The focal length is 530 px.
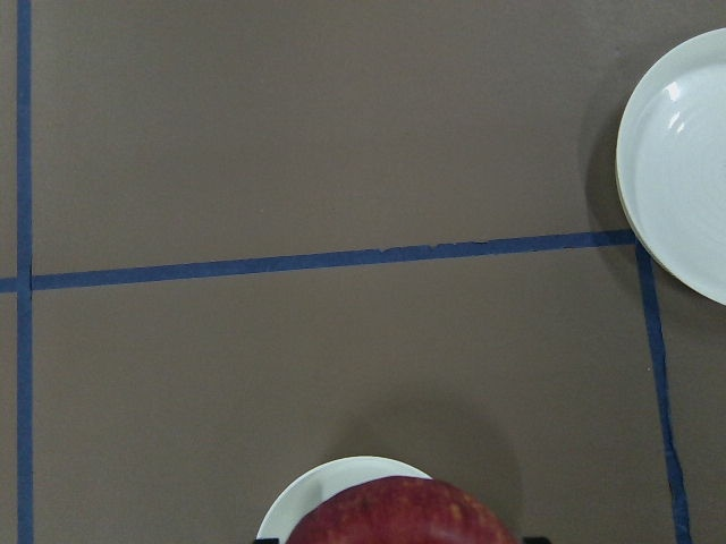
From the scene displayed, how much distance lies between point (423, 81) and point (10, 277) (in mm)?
305

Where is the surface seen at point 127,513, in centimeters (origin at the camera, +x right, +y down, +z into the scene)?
(-14.7, 15.0, 32.8)

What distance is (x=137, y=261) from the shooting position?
1.139 ft

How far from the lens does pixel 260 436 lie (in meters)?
0.33

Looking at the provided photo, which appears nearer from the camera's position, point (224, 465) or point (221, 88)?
point (224, 465)

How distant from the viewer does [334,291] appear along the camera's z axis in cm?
34.1

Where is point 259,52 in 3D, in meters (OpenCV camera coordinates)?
(-0.071, -0.152, 0.361)

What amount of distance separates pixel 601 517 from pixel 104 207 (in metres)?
0.37

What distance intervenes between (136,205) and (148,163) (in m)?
0.03

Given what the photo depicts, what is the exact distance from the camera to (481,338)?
1.100 ft

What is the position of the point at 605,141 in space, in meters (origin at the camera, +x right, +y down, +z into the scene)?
(0.161, -0.088, 0.349)

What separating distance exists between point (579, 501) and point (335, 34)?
34.2cm

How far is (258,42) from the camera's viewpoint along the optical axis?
362 mm

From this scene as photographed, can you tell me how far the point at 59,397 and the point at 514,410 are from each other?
0.29m

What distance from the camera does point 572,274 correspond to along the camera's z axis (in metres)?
0.34

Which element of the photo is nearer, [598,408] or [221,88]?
[598,408]

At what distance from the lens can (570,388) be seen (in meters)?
0.33

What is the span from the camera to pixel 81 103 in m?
0.36

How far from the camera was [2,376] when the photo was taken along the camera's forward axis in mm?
341

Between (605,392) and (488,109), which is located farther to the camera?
(488,109)

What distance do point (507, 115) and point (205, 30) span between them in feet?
0.70
